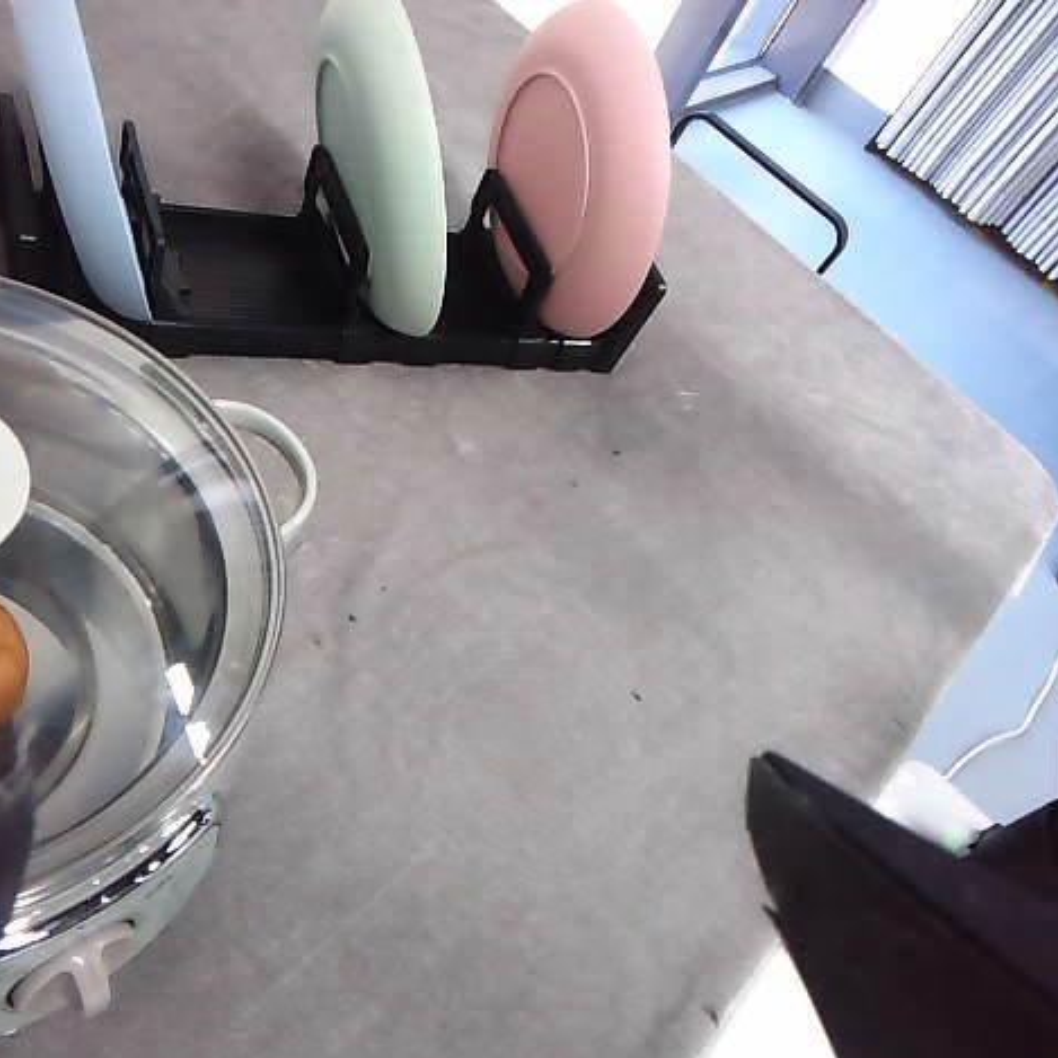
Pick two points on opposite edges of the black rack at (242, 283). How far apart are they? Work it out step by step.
True span ≈ 11.6 cm
Opposite edges: (305, 358), (335, 166)
Span in the image = √((335 - 305)² + (358 - 166)²) = 194 px
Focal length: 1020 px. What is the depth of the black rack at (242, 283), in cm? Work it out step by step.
Distance = focal length · true span / span in the image = 1020 · 11.6 / 194 = 61.0 cm
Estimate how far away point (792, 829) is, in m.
0.102
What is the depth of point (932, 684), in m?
0.660
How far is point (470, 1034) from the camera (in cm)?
42.8
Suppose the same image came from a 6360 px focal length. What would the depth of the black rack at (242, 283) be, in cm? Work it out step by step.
Distance = focal length · true span / span in the image = 6360 · 11.6 / 194 = 380.3 cm
